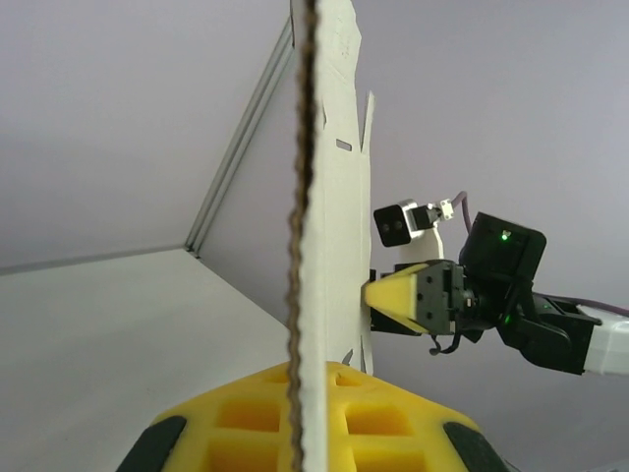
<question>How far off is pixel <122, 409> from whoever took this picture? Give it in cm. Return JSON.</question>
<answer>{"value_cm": 45.0}</answer>
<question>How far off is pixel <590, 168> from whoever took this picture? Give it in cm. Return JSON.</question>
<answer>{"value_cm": 63.2}</answer>
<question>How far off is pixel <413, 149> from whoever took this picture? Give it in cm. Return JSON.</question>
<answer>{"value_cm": 72.9}</answer>
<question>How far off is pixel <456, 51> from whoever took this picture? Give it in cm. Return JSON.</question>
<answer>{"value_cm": 68.5}</answer>
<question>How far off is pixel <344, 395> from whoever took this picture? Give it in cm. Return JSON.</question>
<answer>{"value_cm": 7.2}</answer>
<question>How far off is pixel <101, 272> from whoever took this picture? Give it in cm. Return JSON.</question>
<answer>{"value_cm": 66.7}</answer>
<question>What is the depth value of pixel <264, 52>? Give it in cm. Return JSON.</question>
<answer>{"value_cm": 78.2}</answer>
